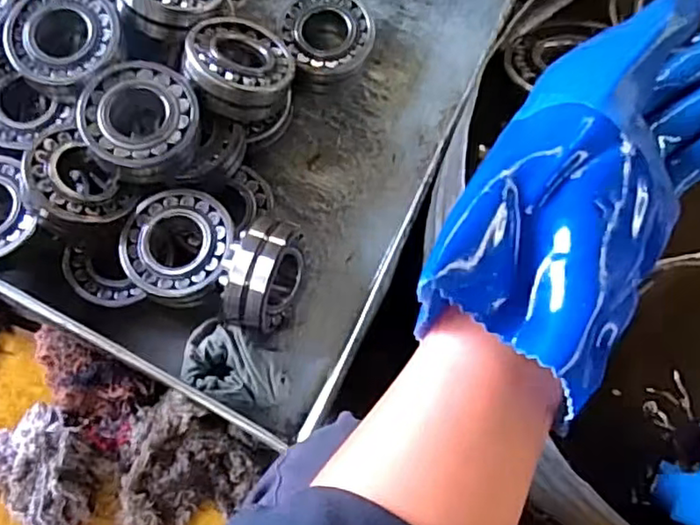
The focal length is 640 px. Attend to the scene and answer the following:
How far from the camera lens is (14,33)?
61.1 centimetres

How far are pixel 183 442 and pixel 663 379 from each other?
0.487 m

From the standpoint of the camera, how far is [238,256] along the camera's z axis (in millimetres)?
596

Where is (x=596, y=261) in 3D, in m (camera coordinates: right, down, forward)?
(0.102, 0.000, 0.270)

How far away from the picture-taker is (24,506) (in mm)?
700

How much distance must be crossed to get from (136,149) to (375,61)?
0.318m

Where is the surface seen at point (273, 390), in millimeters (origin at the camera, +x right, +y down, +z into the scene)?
(-74, 124, 613)

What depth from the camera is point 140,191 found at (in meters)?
0.640

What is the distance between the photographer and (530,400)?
273 millimetres

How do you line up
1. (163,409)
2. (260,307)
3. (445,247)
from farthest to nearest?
1. (163,409)
2. (260,307)
3. (445,247)

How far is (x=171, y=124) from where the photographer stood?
60.3cm

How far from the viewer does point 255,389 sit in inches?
24.22

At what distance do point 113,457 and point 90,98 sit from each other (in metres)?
0.406

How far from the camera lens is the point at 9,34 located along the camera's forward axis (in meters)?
0.607

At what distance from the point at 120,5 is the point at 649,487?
0.656 meters

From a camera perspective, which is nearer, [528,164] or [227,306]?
[528,164]

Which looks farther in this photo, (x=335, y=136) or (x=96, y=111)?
(x=335, y=136)

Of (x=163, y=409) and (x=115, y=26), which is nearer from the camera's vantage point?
(x=115, y=26)

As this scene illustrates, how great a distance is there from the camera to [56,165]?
59.4 centimetres

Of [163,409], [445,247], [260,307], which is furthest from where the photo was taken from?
[163,409]

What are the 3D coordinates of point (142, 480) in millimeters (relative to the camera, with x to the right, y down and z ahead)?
(-235, 247, 706)

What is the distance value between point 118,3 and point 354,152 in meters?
0.297

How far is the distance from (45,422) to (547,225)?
2.075ft
